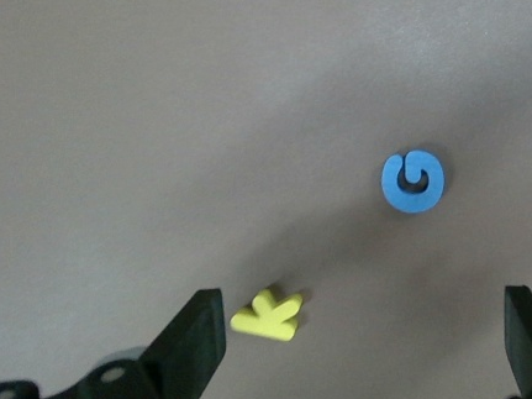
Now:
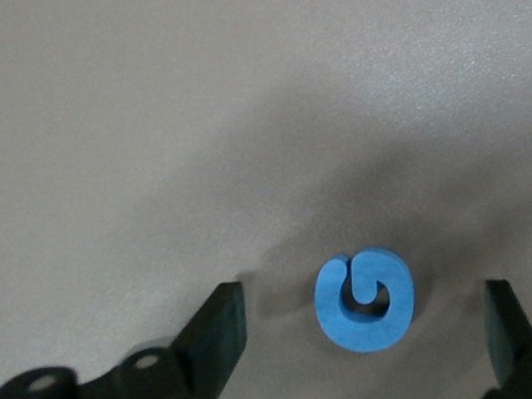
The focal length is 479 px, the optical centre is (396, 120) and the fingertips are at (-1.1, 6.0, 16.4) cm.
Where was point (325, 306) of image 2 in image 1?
[388, 184]
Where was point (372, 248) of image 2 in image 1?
[418, 149]
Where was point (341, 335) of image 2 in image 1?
[397, 201]
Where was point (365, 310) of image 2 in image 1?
[413, 187]
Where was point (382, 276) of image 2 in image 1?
[424, 166]
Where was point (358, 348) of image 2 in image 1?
[408, 210]
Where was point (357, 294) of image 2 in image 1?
[408, 177]
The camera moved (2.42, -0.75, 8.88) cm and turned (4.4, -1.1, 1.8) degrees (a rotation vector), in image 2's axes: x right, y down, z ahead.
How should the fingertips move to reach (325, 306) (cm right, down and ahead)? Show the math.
Match in image 1: (388, 184)
Lens distortion: small
Corrected for the turn = (388, 184) rotated by (-4.4, 1.1, -1.8) degrees = (400, 222)
Shift in y = 222 - 306 = -84 px
Pixels from centre = 222 - 120 = 102 px
Depth = (focal length · move down - pixels from centre · move ahead) / shift = (479 · (-0.75) - 102 · 8.88) / (-84) = (-359.25 - 905.76) / (-84) = -1265.01 / (-84) = 15.1 cm
Right of the camera = (x - centre x) · depth / focal length = (325 - 396) · 15.1 / 479 = -2.2 cm
Down from the camera = (y - centre y) · depth / focal length = (306 - 120) · 15.1 / 479 = 5.9 cm
Offset = (right, down, depth) - fingertips = (-2.2, 5.9, 15.1) - (-1.1, 6.0, 16.4) = (-1.1, -0.1, -1.3) cm
Between the fingers? yes
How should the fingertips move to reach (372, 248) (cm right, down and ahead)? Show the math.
Match in image 1: (418, 149)
Lens distortion: small
Corrected for the turn = (418, 149) rotated by (-4.4, 1.1, -1.8) degrees = (429, 185)
Shift in y = 185 - 248 = -63 px
Pixels from centre = 185 - 120 = 65 px
Depth = (focal length · move down - pixels from centre · move ahead) / shift = (479 · (-0.75) - 65 · 8.88) / (-63) = (-359.25 - 577.2) / (-63) = -936.45 / (-63) = 14.9 cm
Right of the camera = (x - centre x) · depth / focal length = (372 - 396) · 14.9 / 479 = -0.7 cm
Down from the camera = (y - centre y) · depth / focal length = (248 - 120) · 14.9 / 479 = 4.0 cm
Offset = (right, down, depth) - fingertips = (-0.7, 4.0, 14.9) - (-1.1, 6.0, 16.4) = (0.4, -2.0, -1.5) cm
Between the fingers? no
